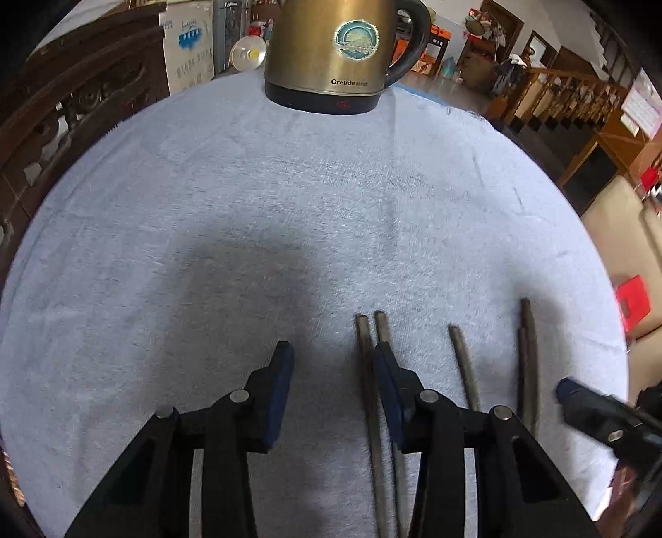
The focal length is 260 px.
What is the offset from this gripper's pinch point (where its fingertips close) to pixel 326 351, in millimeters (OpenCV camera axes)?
(-2, 1, 0)

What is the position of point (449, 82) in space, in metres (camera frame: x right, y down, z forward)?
(1.851, -3.119, 2.673)

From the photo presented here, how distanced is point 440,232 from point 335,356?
0.127 m

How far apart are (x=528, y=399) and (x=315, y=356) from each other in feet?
0.532

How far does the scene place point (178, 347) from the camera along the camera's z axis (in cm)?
11.7

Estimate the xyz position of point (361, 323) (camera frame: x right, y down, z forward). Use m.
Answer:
(0.018, 0.022, 0.141)

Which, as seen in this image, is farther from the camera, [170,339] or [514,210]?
[514,210]

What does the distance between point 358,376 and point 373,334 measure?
0.085ft

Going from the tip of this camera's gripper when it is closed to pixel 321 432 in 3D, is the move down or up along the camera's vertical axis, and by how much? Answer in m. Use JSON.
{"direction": "down", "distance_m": 0.039}

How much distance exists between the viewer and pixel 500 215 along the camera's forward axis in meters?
0.216

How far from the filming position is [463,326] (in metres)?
0.151

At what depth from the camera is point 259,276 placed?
0.144m

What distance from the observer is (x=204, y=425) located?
0.222 feet

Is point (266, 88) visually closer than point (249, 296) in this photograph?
No

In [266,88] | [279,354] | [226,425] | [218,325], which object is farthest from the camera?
[266,88]

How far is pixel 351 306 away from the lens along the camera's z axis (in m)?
0.145

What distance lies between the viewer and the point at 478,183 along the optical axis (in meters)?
0.234

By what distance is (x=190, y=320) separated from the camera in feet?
0.411

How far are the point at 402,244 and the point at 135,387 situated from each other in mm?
193

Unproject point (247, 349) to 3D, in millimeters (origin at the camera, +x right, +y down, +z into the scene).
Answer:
(-43, 34, 124)

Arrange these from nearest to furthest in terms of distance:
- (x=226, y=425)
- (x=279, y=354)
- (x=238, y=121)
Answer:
(x=226, y=425) < (x=279, y=354) < (x=238, y=121)

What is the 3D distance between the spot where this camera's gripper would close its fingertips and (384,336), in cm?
3.2

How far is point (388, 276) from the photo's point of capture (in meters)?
0.158

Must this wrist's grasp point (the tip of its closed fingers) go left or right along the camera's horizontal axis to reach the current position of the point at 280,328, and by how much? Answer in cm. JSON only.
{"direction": "left", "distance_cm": 2.6}

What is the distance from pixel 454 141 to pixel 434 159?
8.7 centimetres

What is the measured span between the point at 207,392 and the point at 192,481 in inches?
2.07
